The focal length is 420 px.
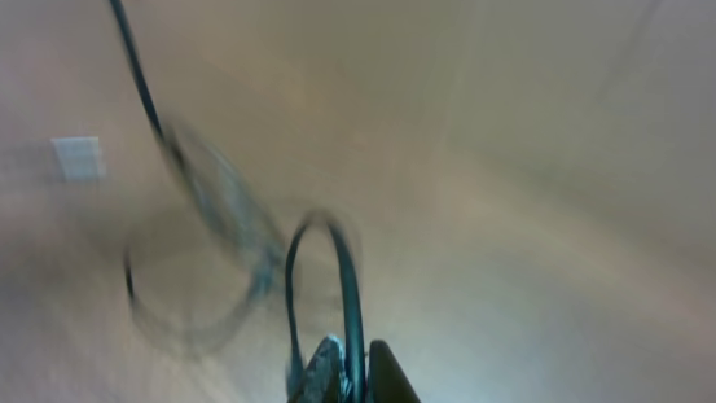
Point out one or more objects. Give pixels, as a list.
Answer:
- cables (348, 279)

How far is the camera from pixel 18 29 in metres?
0.77

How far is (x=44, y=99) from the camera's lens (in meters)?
0.69

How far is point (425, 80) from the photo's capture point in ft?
1.65

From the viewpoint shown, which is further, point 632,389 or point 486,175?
point 486,175

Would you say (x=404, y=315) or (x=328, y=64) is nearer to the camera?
(x=404, y=315)

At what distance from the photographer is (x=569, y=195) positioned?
469 mm

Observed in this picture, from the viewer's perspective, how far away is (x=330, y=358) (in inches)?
3.19

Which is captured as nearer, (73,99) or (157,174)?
(157,174)

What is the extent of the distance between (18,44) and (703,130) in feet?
3.39

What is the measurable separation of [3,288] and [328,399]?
57.7 centimetres

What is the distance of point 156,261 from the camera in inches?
19.74

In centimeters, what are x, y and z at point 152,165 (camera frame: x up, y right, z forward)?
(5.1, -29.1, 59.8)

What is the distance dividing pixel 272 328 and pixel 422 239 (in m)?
0.21

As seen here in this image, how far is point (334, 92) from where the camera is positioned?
62.3 centimetres

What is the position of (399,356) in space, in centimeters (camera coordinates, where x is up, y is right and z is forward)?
(-16.2, 4.3, 43.4)

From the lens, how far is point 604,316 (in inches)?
18.27

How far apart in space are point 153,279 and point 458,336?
1.155 feet
